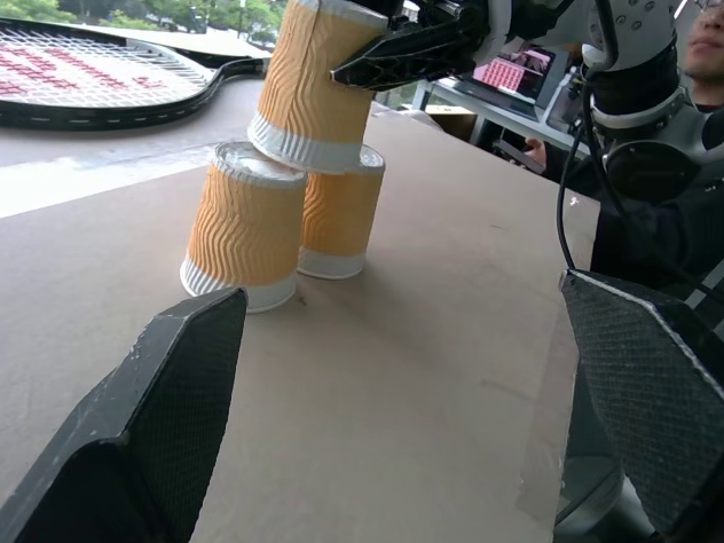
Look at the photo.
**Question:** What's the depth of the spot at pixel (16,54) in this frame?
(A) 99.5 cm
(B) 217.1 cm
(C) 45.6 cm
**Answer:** C

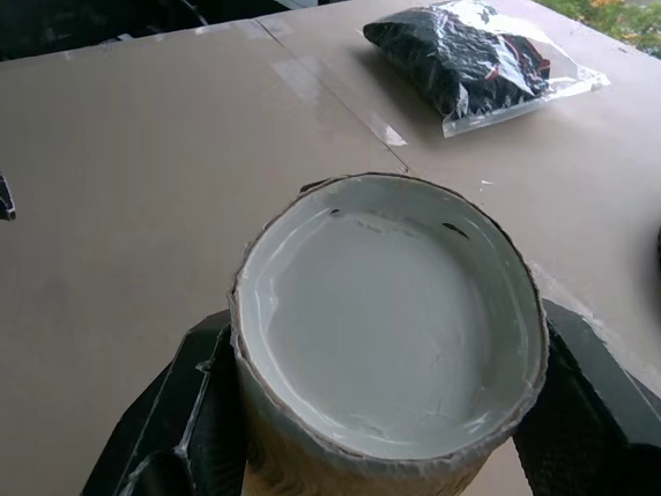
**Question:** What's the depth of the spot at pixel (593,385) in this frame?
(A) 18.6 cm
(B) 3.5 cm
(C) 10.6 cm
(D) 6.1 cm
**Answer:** D

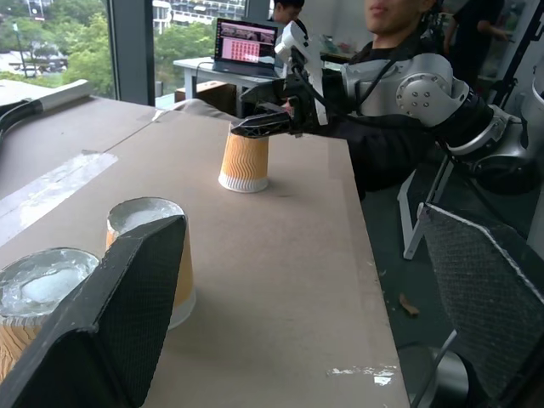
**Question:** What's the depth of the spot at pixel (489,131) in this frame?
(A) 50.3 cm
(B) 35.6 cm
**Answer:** B

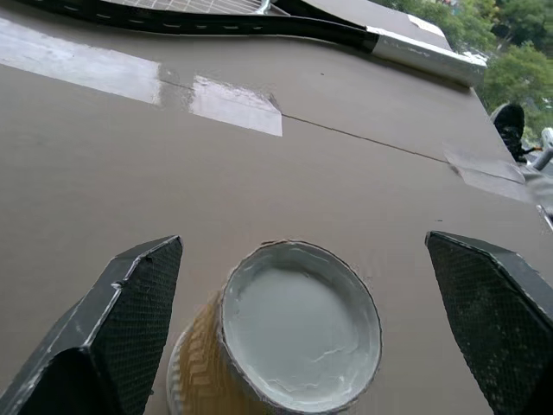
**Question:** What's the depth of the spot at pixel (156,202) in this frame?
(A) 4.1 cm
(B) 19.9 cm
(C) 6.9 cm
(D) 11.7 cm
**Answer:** B

